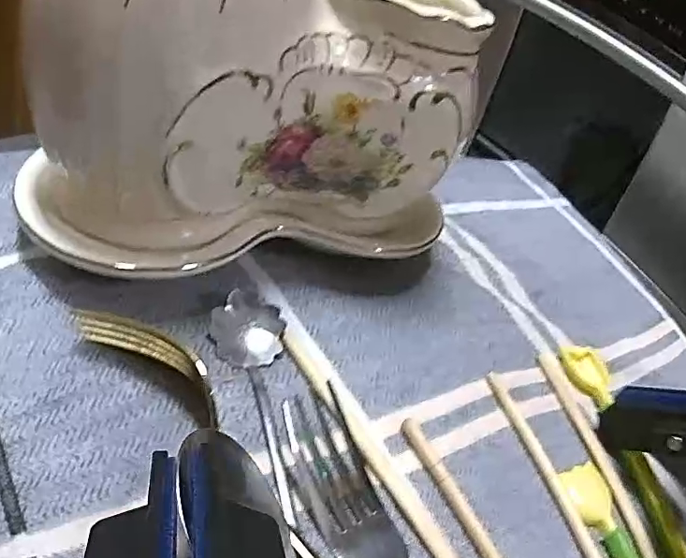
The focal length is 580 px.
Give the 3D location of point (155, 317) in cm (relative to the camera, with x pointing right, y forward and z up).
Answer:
(-6.7, 19.8, -1.4)

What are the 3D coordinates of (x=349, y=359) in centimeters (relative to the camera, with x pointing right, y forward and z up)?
(0.3, 21.5, -3.0)

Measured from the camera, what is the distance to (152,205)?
178 mm

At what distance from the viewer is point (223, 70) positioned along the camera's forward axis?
0.149m

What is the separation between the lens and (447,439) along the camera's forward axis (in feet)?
0.662

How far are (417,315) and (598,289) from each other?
0.142 m

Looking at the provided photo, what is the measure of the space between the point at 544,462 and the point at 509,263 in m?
0.127

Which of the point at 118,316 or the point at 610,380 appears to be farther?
the point at 610,380

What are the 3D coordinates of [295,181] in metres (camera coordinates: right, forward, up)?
(-0.017, 0.208, 0.036)

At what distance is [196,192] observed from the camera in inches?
7.06

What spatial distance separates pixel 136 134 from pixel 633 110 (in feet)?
1.760

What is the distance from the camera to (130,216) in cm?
18.3

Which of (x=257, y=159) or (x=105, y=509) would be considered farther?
(x=257, y=159)

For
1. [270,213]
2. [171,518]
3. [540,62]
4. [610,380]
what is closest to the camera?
[171,518]

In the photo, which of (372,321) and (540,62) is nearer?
(372,321)

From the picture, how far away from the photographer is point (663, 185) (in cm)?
52.2

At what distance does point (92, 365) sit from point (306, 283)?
97 millimetres

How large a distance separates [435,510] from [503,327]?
0.109 metres

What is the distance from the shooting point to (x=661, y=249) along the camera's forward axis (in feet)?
1.770

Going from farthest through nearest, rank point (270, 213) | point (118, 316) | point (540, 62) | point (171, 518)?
point (540, 62) > point (270, 213) > point (118, 316) > point (171, 518)

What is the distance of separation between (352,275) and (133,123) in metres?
0.127

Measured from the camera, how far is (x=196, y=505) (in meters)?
0.098

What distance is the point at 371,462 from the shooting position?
0.182m
